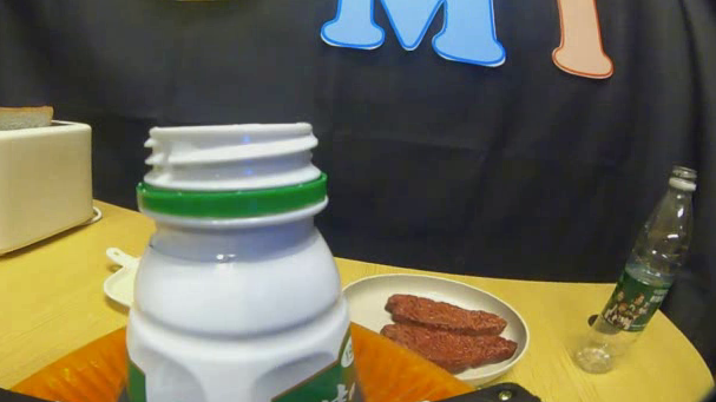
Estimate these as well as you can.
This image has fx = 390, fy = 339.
i need the depth for the orange coaster at [73, 373]
Answer:
78mm
What's the length of the vector from the cream toaster at [14, 183] to the wooden table at [14, 292]?
Answer:
144mm
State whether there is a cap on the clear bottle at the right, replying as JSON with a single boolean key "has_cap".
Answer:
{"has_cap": false}
The white juice bottle at [238, 364] and the plate at [503, 311]: which of them is farther from the lens?
Answer:
The plate
What depth would a depth sensor at the camera report for the wooden table at [14, 292]?
Answer:
252mm
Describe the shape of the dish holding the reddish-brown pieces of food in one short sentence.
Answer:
The dish is round with a raised rim.
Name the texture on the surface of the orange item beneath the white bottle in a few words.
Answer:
Radiating ridges
